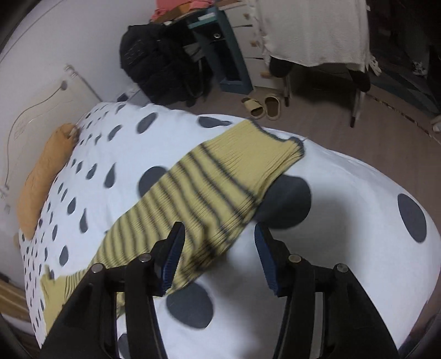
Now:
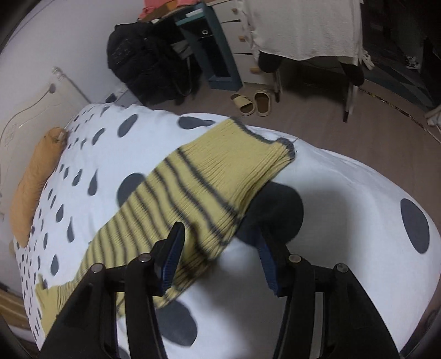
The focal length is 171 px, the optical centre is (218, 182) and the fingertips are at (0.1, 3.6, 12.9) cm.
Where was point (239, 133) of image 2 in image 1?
[256, 133]
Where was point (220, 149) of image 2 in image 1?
[240, 144]
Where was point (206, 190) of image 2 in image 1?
[228, 180]
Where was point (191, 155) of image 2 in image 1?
[213, 150]
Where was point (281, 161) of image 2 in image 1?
[293, 156]
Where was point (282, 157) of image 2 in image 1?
[294, 153]
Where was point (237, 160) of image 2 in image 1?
[255, 155]
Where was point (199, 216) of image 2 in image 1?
[221, 202]
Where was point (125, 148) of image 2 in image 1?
[145, 143]
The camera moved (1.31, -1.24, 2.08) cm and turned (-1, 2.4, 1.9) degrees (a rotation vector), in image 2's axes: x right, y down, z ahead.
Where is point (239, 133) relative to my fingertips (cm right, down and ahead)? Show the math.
Match in image 1: (256, 133)
Lens distortion: small
Without the rotation = (256, 133) rotated by (1, -2.4, -1.9) degrees = (247, 129)
Shift in x = 247 - 239 = 8 px, too small to triangulate
Depth by eye: about 17.0 cm
Right of the camera: about 2.2 cm
Down from the camera: about -5.0 cm
From the fingertips = (right, down, depth) - fingertips = (2.2, -5.0, 17.0) - (0.1, 3.6, 12.9) = (2.1, -8.6, 4.1) cm
Would the fingertips close on that exact spot? no
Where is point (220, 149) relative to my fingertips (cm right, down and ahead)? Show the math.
Match in image 1: (240, 144)
Lens distortion: small
Without the rotation = (240, 144) rotated by (1, -2.4, -1.9) degrees = (232, 140)
Shift in x = 232 - 220 = 12 px
Pixels from centre = 232 - 218 = 14 px
Depth = (focal length * move right - pixels from centre * move ahead) / shift = (171 * 1.31 - 14 * 2.08) / 12 = (224.01 - 29.12) / 12 = 194.89 / 12 = 16.2 cm
Right of the camera = (x - centre x) * depth / focal length = (220 - 218) * 16.2 / 171 = 0.2 cm
Down from the camera = (y - centre y) * depth / focal length = (149 - 182) * 16.2 / 171 = -3.1 cm
From the fingertips = (right, down, depth) - fingertips = (0.2, -3.1, 16.2) - (0.1, 3.6, 12.9) = (0.1, -6.7, 3.3) cm
Would the fingertips close on that exact spot? no
